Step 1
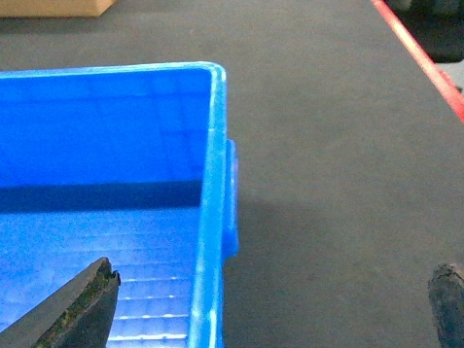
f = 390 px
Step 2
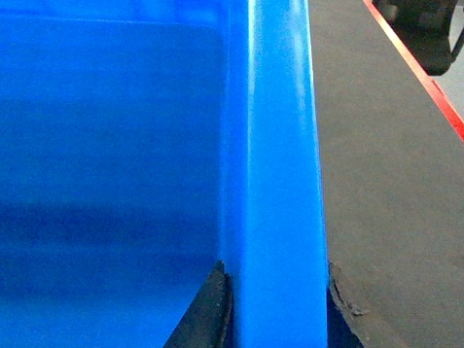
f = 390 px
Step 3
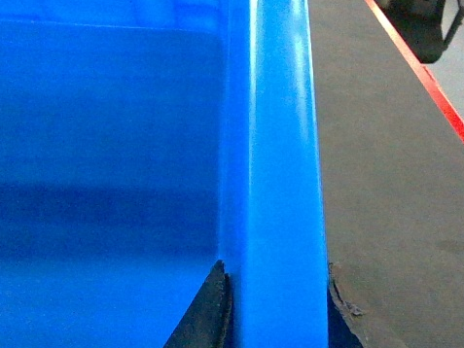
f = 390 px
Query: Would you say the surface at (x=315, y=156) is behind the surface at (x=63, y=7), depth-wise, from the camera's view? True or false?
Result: false
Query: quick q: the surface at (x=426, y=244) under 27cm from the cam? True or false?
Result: false
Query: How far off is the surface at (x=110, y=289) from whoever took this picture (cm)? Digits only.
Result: 21.9
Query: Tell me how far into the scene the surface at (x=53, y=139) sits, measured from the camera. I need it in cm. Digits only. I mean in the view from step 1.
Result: 45.4
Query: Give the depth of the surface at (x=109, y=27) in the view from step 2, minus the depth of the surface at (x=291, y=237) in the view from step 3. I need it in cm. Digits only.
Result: 20.9
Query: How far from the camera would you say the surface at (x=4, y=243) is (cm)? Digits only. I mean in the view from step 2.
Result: 22.6
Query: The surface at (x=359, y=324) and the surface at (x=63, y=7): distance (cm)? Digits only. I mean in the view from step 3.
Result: 28.1
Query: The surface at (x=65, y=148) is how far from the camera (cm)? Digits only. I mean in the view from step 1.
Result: 46.3
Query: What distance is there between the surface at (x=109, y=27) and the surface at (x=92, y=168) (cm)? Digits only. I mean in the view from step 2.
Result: 10.9
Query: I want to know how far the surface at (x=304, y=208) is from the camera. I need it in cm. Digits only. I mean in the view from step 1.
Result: 47.9
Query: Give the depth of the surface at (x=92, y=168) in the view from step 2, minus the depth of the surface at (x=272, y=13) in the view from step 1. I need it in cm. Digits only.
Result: -79.7
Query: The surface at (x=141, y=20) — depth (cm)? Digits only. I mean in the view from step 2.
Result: 28.3
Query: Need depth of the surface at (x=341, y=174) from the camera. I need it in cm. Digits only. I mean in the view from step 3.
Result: 49.4
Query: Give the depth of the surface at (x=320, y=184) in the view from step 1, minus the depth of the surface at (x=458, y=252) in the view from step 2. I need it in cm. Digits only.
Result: 9.1
